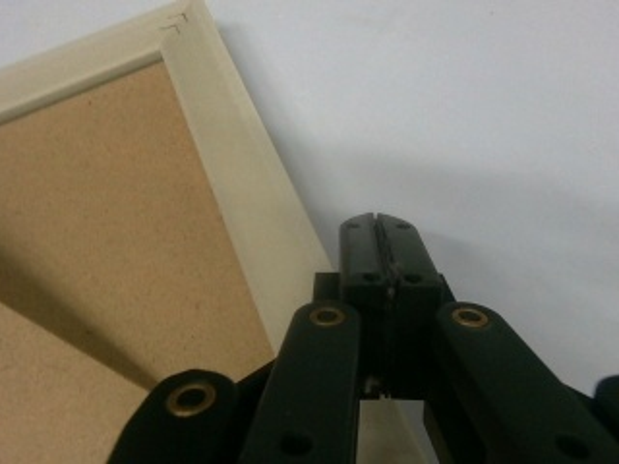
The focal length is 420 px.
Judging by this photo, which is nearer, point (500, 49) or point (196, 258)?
point (196, 258)

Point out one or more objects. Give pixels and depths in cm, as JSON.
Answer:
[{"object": "rail", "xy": [242, 203], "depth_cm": 12.4}]

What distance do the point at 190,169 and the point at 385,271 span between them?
8.0cm

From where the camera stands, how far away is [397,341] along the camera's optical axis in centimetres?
7.5

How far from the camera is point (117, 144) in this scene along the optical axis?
0.472ft

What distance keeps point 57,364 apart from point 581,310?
0.457 feet

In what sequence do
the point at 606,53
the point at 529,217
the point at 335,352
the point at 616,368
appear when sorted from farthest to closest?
the point at 606,53 > the point at 529,217 > the point at 616,368 > the point at 335,352

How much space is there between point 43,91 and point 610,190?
202 mm

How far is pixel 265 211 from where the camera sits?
0.122m

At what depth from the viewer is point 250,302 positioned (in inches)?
4.28

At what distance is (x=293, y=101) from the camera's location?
0.539ft

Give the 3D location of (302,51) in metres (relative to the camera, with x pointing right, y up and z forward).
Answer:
(-0.003, 0.075, 0.175)

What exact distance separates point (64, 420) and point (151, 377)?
0.067ft

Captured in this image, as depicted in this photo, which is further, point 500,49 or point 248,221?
point 500,49

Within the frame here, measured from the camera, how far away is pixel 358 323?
0.226 ft

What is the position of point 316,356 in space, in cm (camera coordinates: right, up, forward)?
(0.1, -1.8, 6.1)

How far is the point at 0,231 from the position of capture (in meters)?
0.130

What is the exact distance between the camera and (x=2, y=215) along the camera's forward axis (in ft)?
0.439
